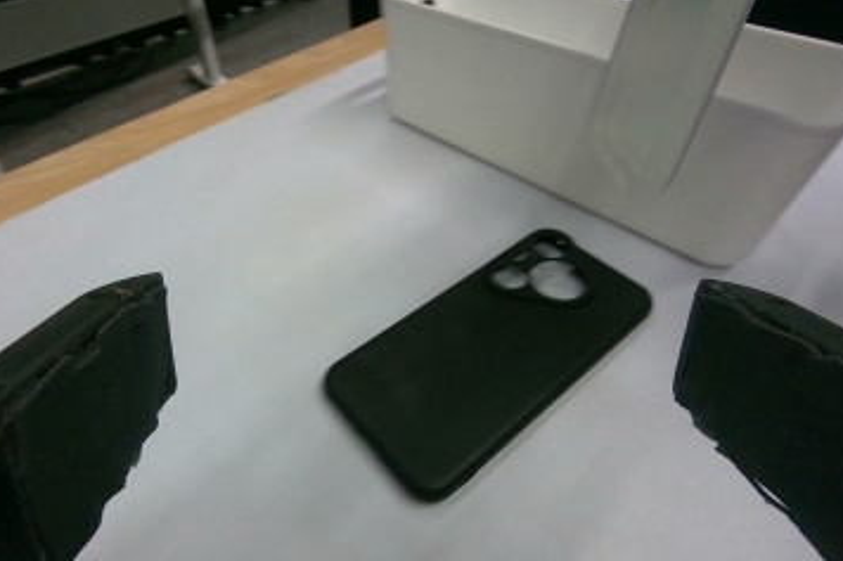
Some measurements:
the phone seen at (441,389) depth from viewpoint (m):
0.229
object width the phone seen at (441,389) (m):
0.074
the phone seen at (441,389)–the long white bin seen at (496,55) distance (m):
0.200
